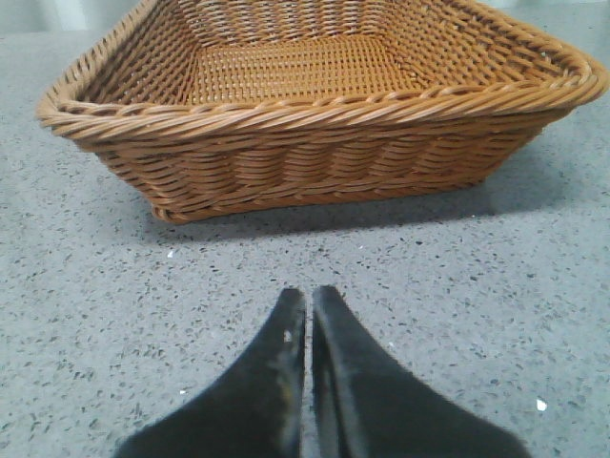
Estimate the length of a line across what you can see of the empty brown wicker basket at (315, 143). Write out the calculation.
Real size: about 21.4 cm
Edges: (37, 111), (572, 111)
Size in pixels = 572 - 37 = 535 px
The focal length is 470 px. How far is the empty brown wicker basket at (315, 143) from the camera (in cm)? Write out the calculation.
Distance from the camera = focal length * real size / size in pixels = 470 * 21.4 / 535 = 18.8 cm
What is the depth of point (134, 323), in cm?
18.2
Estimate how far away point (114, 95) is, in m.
0.248
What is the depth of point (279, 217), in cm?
23.6
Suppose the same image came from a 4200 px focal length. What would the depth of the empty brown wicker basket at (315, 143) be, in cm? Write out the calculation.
Distance from the camera = focal length * real size / size in pixels = 4200 * 21.4 / 535 = 168.0 cm
